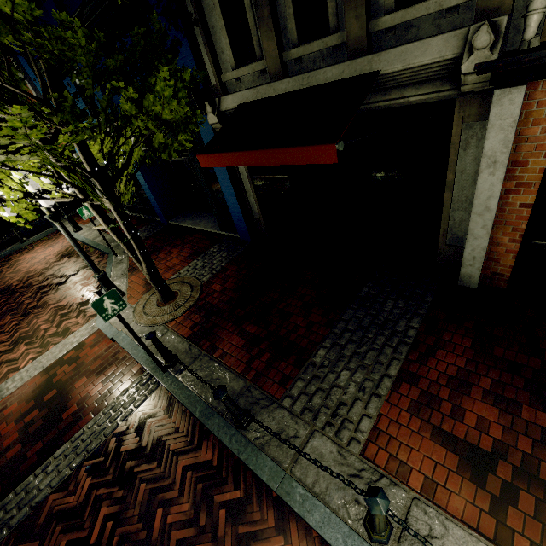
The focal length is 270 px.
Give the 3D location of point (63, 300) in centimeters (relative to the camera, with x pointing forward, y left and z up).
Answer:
(870, 667, -88)

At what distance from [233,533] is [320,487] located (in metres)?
1.14

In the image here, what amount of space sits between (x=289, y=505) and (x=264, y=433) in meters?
0.87

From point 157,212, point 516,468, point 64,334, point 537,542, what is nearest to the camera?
point 537,542

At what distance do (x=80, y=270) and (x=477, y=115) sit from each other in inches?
479

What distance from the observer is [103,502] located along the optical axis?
377cm

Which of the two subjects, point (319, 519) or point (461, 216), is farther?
point (461, 216)

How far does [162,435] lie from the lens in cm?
432

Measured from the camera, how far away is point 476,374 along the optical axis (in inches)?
147

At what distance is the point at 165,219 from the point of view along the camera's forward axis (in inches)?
447

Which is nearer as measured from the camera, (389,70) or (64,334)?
(389,70)

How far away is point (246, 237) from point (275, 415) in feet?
18.1

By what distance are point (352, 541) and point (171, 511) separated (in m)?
2.24

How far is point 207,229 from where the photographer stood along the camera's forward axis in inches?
387

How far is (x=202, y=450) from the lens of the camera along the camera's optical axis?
3.97 metres

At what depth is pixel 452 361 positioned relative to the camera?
3963 mm

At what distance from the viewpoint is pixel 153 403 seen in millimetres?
4828

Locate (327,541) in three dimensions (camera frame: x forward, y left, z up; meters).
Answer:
(2.81, -0.56, -2.76)

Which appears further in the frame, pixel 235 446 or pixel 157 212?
pixel 157 212

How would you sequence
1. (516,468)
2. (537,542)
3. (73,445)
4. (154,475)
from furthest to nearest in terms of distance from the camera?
(73,445), (154,475), (516,468), (537,542)

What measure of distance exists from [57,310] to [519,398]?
35.4 ft

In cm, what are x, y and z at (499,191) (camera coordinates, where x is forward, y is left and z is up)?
(383, -318, 114)

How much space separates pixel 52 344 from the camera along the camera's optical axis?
7.00 m
